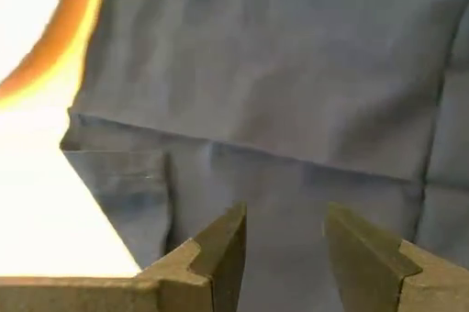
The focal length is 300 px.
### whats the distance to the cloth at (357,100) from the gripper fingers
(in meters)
0.094

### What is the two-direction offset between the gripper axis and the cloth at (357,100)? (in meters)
0.048 to the right and 0.031 up

